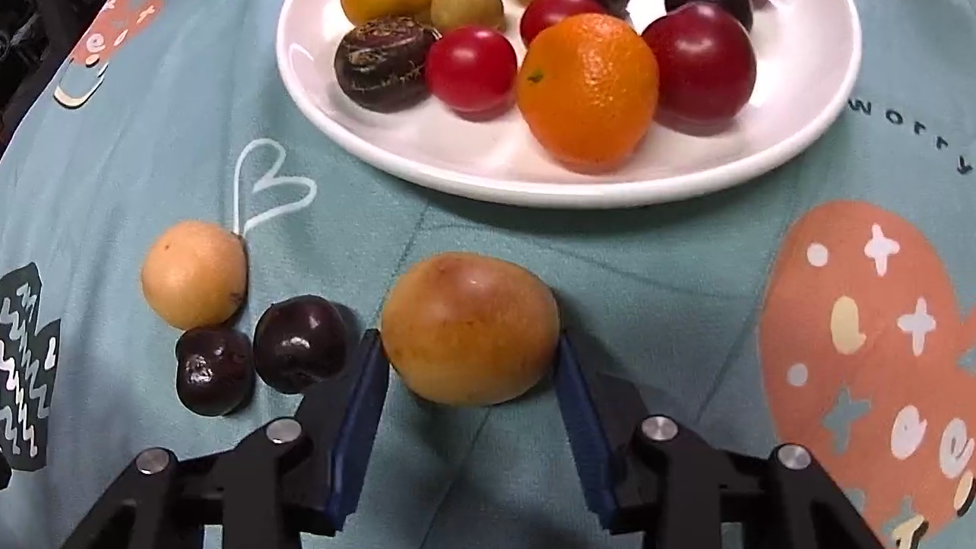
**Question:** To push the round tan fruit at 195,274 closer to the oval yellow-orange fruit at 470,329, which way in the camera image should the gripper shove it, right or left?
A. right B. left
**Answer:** A

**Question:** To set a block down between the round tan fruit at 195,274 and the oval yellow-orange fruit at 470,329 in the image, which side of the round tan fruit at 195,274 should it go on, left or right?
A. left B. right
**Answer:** B

